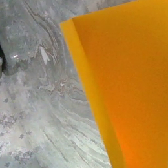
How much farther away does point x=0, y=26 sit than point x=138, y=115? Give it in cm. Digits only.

32.5

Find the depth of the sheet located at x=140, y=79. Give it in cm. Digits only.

9.2

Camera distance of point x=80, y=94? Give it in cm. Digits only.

20.0

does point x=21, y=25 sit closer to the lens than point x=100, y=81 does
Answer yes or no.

No.

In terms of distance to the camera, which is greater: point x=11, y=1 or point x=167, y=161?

point x=11, y=1

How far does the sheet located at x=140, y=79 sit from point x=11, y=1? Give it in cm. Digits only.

23.9

